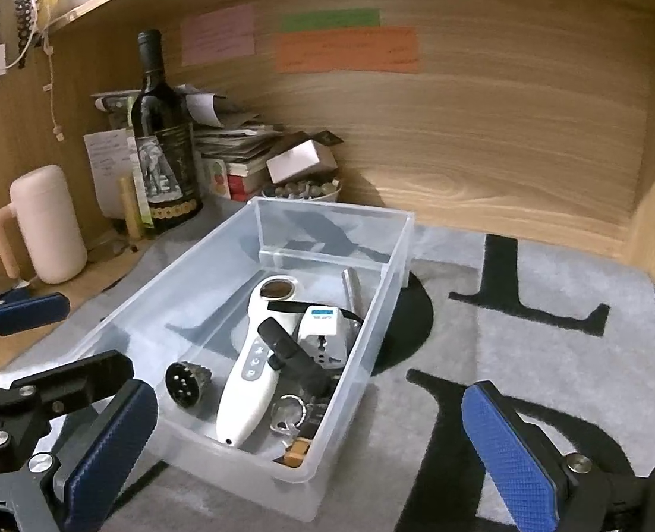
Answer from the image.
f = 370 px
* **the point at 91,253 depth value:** 433 mm.
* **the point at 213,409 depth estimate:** 216 mm.
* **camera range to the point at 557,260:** 347 mm.
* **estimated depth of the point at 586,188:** 374 mm.
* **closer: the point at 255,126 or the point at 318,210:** The point at 318,210.
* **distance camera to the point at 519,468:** 71 mm.
